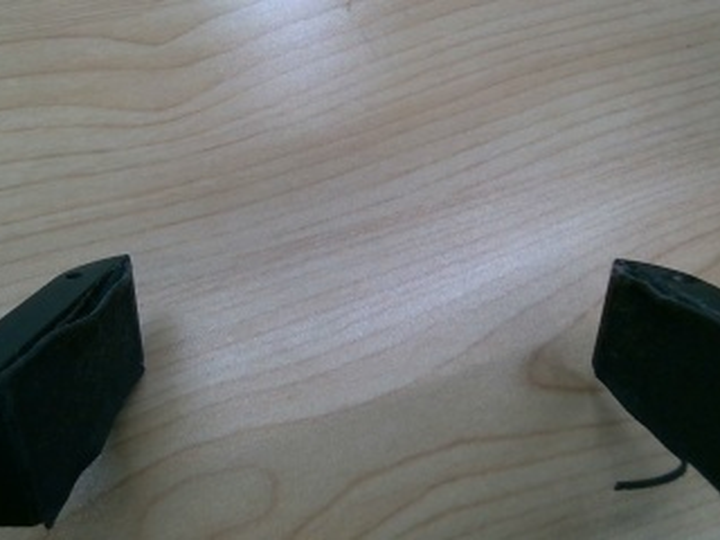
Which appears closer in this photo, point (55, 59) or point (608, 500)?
point (608, 500)

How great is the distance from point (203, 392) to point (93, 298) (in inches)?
1.21

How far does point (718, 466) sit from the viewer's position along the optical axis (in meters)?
0.071

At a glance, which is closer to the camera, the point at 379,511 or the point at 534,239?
the point at 379,511

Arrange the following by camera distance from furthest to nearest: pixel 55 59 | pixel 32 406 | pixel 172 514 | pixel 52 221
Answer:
pixel 55 59, pixel 52 221, pixel 172 514, pixel 32 406

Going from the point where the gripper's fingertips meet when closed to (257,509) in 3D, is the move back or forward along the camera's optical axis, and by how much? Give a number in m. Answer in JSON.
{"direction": "back", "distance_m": 0.027}

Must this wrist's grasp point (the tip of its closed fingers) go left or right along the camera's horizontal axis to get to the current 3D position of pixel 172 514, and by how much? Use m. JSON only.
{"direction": "left", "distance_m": 0.033}

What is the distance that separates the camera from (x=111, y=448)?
0.292 feet

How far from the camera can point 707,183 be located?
13.0cm

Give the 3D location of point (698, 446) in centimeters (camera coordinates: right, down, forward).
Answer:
(4.8, 2.5, 7.4)

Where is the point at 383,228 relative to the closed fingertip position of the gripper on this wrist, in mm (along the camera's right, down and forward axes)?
(6, -17, 1)

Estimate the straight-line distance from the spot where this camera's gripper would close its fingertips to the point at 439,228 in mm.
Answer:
26

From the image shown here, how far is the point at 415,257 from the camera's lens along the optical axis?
0.112 m

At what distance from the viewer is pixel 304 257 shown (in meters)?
0.110

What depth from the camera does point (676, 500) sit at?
0.095 meters

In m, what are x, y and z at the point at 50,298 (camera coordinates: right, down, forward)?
(-0.047, 0.004, 0.069)

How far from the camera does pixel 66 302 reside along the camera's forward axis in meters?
0.069

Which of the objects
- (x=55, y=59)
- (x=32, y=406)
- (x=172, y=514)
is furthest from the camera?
(x=55, y=59)

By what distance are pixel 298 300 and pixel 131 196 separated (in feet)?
0.158

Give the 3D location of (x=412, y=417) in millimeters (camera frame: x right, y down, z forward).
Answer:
(10, 29, 97)

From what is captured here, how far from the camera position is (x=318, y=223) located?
0.114 m

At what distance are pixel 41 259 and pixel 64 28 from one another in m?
0.076

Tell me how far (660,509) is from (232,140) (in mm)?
120

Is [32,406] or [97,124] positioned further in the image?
[97,124]

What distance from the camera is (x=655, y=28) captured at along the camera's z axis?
154 millimetres

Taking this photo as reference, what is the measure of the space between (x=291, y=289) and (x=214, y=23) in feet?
0.289

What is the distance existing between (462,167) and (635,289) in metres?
0.055
